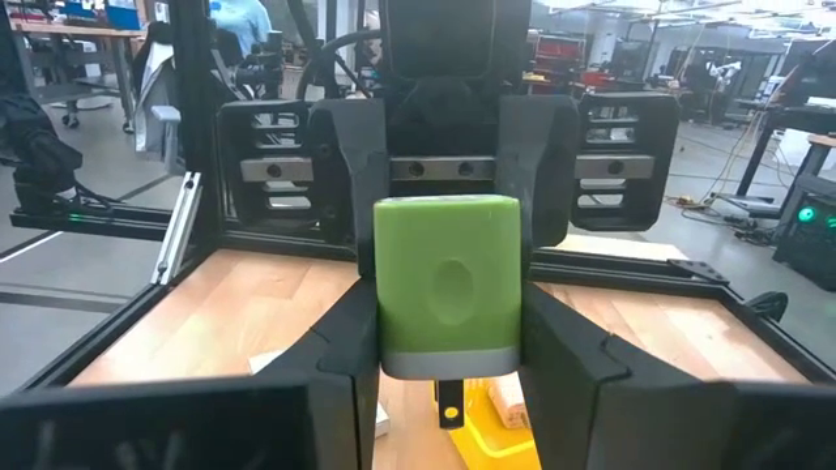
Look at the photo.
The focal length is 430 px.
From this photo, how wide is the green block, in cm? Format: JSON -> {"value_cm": 2.8}
